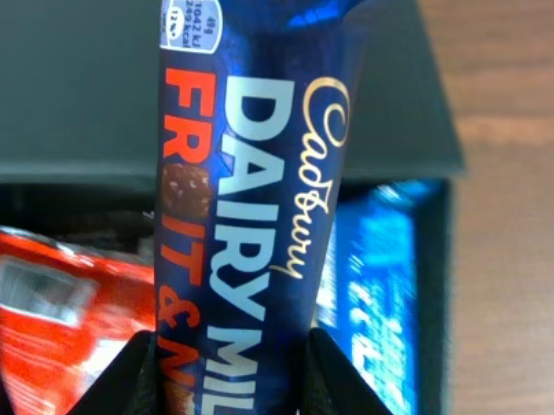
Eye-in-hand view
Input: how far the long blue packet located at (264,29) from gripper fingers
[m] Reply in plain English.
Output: Measured from the fingertips, the long blue packet located at (264,29) is 0.066 metres away.
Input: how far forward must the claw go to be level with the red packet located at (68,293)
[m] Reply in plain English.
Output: Looking down the gripper's axis, the fingertips are behind the red packet located at (68,293) by 0.070 metres.
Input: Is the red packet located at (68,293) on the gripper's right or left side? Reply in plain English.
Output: In this image, the red packet located at (68,293) sits on the gripper's left.
